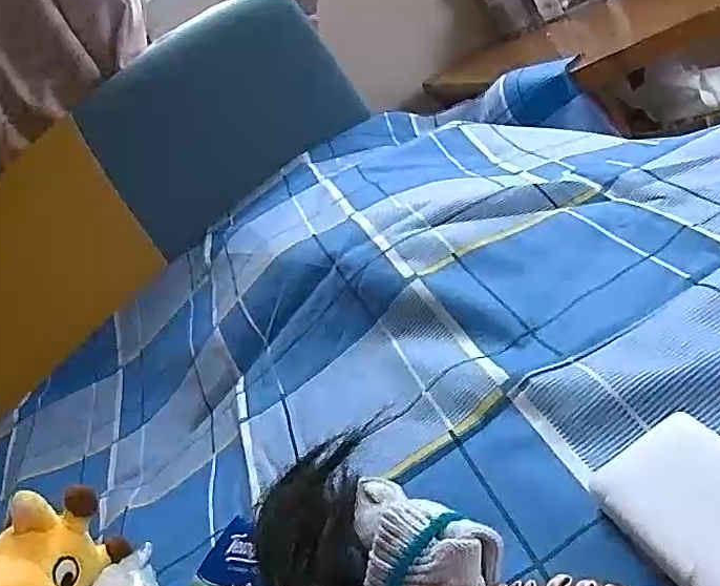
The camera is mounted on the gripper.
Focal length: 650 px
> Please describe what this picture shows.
A bed with a blue plaid cover and a teal and mustard headboard, with a yellow plush toy, a white block-like object, a dark hairy item and a ribbed whitish fabric item near the bottom edge.
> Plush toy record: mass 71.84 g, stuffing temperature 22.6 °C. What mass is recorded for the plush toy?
The recorded mass of the plush toy is 71.84 g.
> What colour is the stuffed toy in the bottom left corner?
The stuffed toy is yellow with brown parts.
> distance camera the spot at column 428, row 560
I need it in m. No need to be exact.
0.24 m
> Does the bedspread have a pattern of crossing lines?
Yes, it does.
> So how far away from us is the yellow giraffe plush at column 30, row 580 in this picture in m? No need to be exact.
0.34 m
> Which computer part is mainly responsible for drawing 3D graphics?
The graphics processor (GPU).
